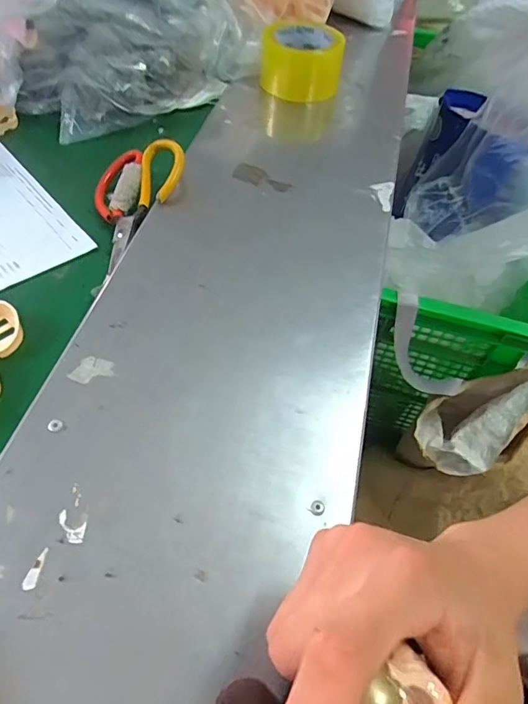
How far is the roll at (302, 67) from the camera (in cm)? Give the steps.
Opposite edges: (260, 60), (343, 60)
Actual size ≈ 11.0 cm
Apparent size = 343 − 260 = 83 px
Focal length ≈ 480 px
Distance from the camera = focal length × actual size / apparent size = 480 × 11.0 / 83 = 63.6 cm
